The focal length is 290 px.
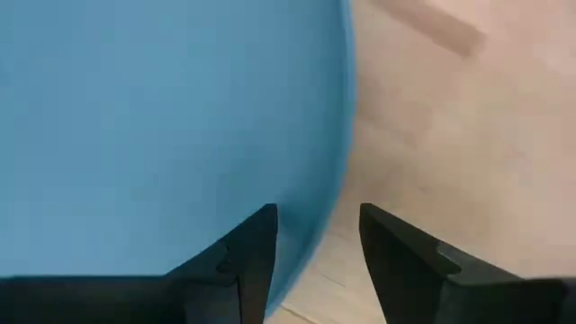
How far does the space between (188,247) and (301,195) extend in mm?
56

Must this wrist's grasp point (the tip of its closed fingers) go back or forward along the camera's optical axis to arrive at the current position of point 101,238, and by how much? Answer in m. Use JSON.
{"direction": "forward", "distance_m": 0.025}

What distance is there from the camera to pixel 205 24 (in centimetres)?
10.9

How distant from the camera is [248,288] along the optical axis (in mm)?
64

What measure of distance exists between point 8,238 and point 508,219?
0.22 m

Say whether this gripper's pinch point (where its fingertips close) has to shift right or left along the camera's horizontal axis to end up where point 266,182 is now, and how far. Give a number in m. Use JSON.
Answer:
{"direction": "left", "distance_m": 0.020}

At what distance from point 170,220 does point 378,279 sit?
88 millimetres

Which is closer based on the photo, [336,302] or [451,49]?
[451,49]

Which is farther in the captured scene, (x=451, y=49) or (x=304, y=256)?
(x=304, y=256)

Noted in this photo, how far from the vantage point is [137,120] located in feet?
0.40

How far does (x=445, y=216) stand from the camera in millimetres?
108

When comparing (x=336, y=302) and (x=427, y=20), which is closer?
(x=427, y=20)

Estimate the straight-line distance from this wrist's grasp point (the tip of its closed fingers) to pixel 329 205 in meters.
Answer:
0.007

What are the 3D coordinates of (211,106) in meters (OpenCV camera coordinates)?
(-0.030, -0.023, 0.115)

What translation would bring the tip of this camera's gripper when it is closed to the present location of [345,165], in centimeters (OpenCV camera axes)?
(1.0, -1.8, 0.1)

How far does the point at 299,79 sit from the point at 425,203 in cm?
6.5

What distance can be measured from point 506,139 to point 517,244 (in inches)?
1.54

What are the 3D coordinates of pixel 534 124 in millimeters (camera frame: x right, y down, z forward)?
(82, -13, 97)

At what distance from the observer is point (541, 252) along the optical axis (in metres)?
0.10

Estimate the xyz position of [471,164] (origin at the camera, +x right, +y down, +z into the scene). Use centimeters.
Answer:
(6.4, 0.0, 10.3)

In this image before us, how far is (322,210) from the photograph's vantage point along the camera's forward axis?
11.5 cm

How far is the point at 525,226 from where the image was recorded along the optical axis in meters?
0.10

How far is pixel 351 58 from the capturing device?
10.3 centimetres

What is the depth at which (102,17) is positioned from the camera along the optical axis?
115mm

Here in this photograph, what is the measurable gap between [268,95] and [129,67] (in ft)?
0.19
